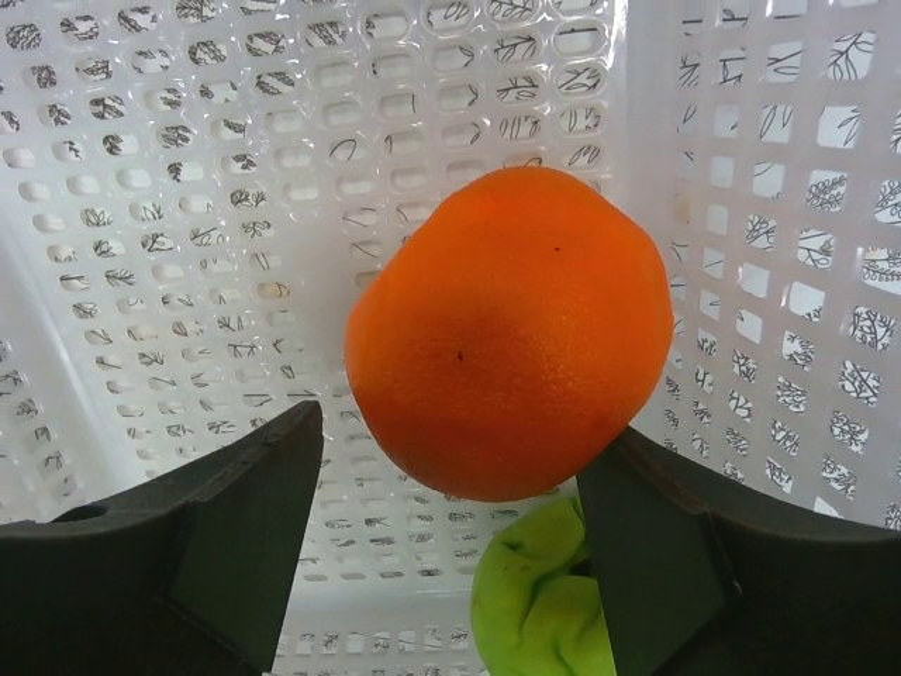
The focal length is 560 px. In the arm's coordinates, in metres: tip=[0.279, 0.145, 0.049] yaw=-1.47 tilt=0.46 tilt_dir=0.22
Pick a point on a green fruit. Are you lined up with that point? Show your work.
Green fruit: at (539, 626)
Where the gripper would land: (453, 363)
Gap right in the image ≈ 0.026 m
Gap up in the image ≈ -0.051 m
Image right, in the arm's axes = (cos(yaw), sin(yaw)) = (cos(-1.47), sin(-1.47)) = (0.101, -0.995)
Image up, in the arm's axes = (-sin(yaw), cos(yaw)) = (0.995, 0.101)
Move = gap right × image right + gap up × image up = 0.026 × (0.101, -0.995) + (-0.051) × (0.995, 0.101) = (-0.048, -0.031) m
Goal = tip + move = (0.279, 0.145) + (-0.048, -0.031) = (0.231, 0.114) m
Length of the move = √((-0.048)² + (-0.031)²) = 0.057 m
Lined up (within 0.02 m)? 0.057 ≥ 0.02, so no
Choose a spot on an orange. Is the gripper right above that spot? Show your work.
Orange: at (508, 341)
Where the gripper would land: (453, 363)
Gap right in the image ≈ 0.014 m
Gap up in the image ≈ 0.039 m
Image right, in the arm's axes = (cos(yaw), sin(yaw)) = (cos(-1.47), sin(-1.47)) = (0.101, -0.995)
Image up, in the arm's axes = (-sin(yaw), cos(yaw)) = (0.995, 0.101)
Move = gap right × image right + gap up × image up = 0.014 × (0.101, -0.995) + 0.039 × (0.995, 0.101) = (0.040, -0.010) m
Goal = tip + move = (0.279, 0.145) + (0.040, -0.010) = (0.319, 0.135) m
Length of the move = √(0.040² + (-0.010)²) = 0.041 m
Lined up (within 0.02 m)? 0.041 ≥ 0.02, so no
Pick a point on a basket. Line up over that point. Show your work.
Basket: at (223, 162)
Where the gripper would land: (453, 363)
Gap right in the image ≈ -0.065 m
Gap up in the image ≈ 0.062 m
Image right, in the arm's axes = (cos(yaw), sin(yaw)) = (cos(-1.47), sin(-1.47)) = (0.101, -0.995)
Image up, in the arm's axes = (-sin(yaw), cos(yaw)) = (0.995, 0.101)
Move = gap right × image right + gap up × image up = -0.065 × (0.101, -0.995) + 0.062 × (0.995, 0.101) = (0.055, 0.071) m
Goal = tip + move = (0.279, 0.145) + (0.055, 0.071) = (0.334, 0.216) m
Length of the move = √(0.055² + 0.071²) = 0.090 m
Lined up before the move (within 0.02 m)? 0.090 ≥ 0.02, so no
